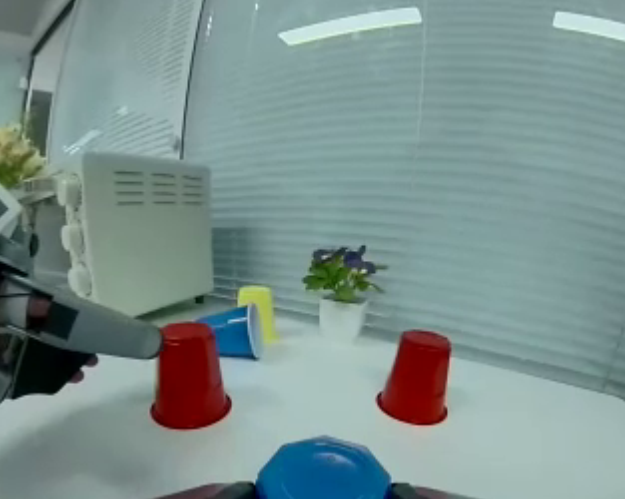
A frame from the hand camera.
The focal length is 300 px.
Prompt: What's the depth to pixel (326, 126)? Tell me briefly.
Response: The range from the camera to pixel (326, 126) is 56.4 cm.

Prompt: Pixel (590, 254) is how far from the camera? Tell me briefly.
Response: Pixel (590, 254) has a depth from the camera of 35.2 cm.

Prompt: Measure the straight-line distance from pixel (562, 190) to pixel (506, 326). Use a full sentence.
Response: A straight line from pixel (562, 190) to pixel (506, 326) would be 22.2 cm long.

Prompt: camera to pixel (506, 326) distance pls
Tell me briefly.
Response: The photo places pixel (506, 326) at a depth of 40.7 cm.

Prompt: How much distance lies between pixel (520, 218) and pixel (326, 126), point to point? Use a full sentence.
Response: A string stretched from pixel (520, 218) to pixel (326, 126) would measure 36.2 cm.

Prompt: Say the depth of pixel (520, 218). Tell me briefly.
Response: The z-distance from the camera to pixel (520, 218) is 40.6 cm.

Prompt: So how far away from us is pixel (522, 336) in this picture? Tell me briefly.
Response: Looking through the camera, pixel (522, 336) is about 39.4 cm away.

